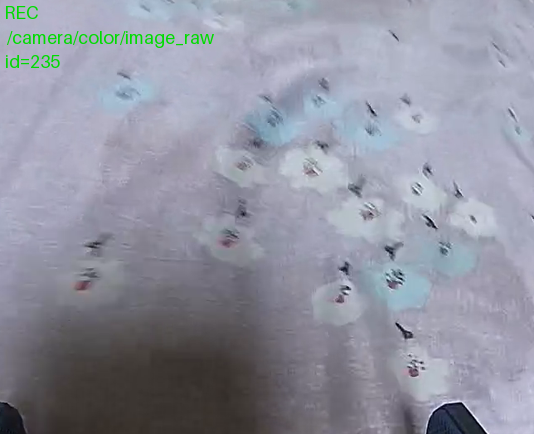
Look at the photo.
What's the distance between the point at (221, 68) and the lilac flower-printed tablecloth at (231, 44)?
0.9 inches
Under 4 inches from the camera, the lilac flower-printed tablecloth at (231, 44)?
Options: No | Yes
No
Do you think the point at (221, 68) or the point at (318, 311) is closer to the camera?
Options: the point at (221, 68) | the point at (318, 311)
the point at (318, 311)
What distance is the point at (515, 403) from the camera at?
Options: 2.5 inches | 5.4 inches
5.4 inches
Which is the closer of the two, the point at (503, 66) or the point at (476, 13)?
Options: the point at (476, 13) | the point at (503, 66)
the point at (503, 66)
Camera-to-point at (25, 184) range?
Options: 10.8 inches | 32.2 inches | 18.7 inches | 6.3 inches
6.3 inches
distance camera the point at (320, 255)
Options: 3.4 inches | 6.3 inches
6.3 inches
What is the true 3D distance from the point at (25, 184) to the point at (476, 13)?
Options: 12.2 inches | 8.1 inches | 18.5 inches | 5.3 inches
12.2 inches
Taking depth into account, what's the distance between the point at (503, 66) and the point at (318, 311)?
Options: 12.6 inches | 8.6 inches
8.6 inches
